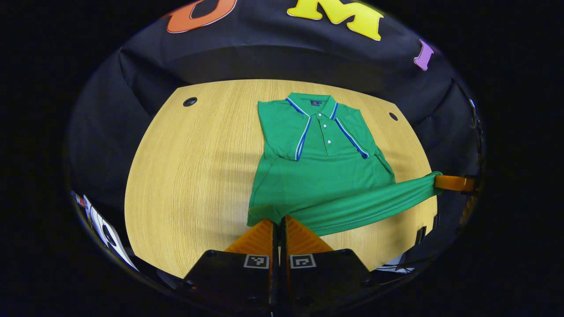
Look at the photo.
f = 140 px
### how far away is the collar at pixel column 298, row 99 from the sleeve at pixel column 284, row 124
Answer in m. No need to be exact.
0.14 meters

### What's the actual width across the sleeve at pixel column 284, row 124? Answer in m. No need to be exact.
0.11 meters

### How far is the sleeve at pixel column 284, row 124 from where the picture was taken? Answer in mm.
352 millimeters

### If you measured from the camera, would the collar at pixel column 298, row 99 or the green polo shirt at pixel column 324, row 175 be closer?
the green polo shirt

